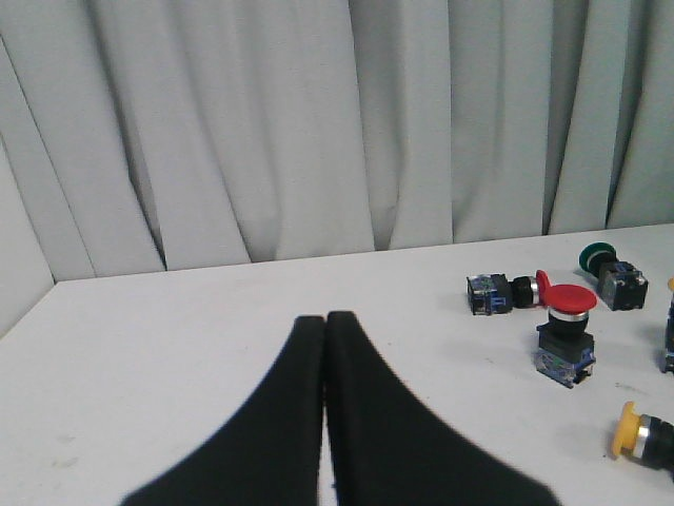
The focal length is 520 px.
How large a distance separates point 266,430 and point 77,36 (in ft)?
1.851

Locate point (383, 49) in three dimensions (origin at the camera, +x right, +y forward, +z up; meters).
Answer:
(0.049, 0.552, 0.194)

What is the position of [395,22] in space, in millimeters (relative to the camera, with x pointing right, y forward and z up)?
(58, 527, 211)

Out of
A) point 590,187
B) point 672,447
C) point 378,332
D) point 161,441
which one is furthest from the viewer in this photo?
point 590,187

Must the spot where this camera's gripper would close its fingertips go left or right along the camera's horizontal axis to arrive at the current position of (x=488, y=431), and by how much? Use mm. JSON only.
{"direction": "right", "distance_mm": 106}

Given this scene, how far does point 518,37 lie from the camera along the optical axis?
53.5 centimetres

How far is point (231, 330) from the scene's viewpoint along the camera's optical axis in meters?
0.512

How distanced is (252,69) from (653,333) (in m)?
0.458

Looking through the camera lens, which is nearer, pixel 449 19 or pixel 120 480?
pixel 120 480

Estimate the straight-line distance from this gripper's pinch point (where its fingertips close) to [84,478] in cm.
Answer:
32.6

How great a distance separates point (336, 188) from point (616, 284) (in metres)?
0.305

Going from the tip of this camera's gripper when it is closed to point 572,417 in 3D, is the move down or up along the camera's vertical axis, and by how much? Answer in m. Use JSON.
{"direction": "down", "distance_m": 0.099}

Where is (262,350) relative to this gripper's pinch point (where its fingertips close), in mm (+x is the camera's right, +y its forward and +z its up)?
(-68, 359, -75)

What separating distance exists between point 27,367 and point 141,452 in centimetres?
18.9

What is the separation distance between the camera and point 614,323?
0.470 m

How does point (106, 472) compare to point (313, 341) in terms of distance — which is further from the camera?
point (106, 472)

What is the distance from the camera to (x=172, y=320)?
1.771 ft

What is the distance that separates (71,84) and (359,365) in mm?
559

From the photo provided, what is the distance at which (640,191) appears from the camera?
2.084 feet

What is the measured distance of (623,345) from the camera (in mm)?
440

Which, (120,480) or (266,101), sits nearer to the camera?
(120,480)

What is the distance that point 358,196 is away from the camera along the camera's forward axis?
2.019 ft

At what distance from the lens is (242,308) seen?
0.549 meters

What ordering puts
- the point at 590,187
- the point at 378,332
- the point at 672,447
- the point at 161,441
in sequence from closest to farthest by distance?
1. the point at 672,447
2. the point at 161,441
3. the point at 378,332
4. the point at 590,187

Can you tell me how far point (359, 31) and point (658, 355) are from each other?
1.343 feet

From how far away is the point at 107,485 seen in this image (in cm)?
35.0

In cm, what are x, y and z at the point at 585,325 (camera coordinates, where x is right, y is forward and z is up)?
(18.4, 38.9, -6.9)
